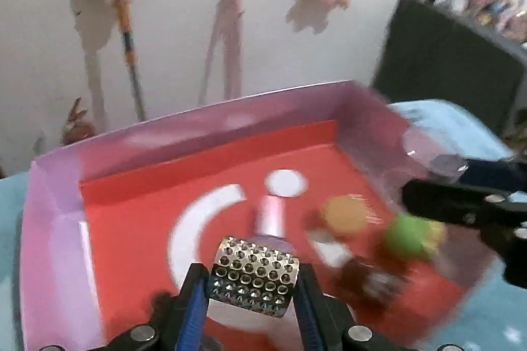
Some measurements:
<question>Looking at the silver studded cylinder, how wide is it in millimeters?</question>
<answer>Around 30 mm across.</answer>
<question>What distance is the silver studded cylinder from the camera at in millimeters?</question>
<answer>108 mm.</answer>
